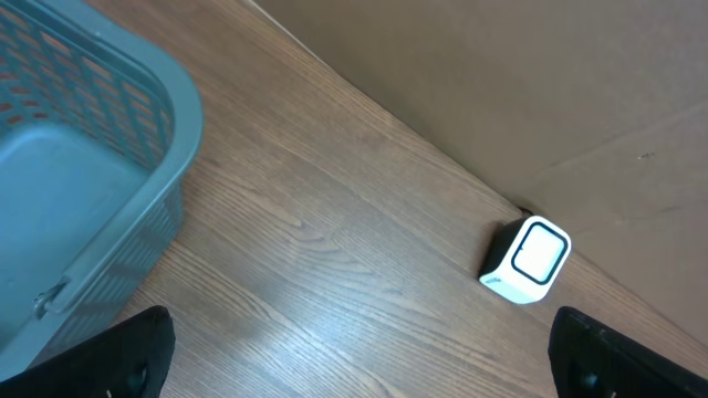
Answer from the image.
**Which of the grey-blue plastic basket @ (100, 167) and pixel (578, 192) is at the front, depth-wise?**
the grey-blue plastic basket @ (100, 167)

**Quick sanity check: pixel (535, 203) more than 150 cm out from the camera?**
no

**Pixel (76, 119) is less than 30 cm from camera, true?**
no

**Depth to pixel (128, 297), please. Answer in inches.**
16.7 in

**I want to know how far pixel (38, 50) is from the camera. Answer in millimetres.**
304 mm

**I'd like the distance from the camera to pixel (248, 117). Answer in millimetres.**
565 mm

